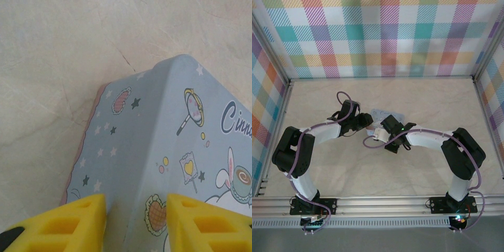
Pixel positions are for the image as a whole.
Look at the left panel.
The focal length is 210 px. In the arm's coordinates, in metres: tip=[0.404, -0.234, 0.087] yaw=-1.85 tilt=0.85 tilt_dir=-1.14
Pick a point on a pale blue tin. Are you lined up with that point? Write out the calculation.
Pale blue tin: pixel (179, 142)
Going straight down, the gripper lands at: (135, 204)
Offset right in the image: about 0.020 m
Offset up in the image: about 0.028 m
Image right, in the arm's axes = (cos(yaw), sin(yaw)) = (cos(-1.85), sin(-1.85)) = (-0.276, -0.961)
Image up, in the arm's axes = (-sin(yaw), cos(yaw)) = (0.961, -0.276)
Move = offset right * image right + offset up * image up = 0.020 * (-0.276, -0.961) + 0.028 * (0.961, -0.276) = (0.021, -0.027) m
New position = tip + move = (0.404, -0.234) + (0.021, -0.027) = (0.425, -0.261) m
Distance to move = sqrt(0.021^2 + (-0.027)^2) = 0.034 m
Lined up (within 0.02 m)? 0.034 >= 0.02, so no
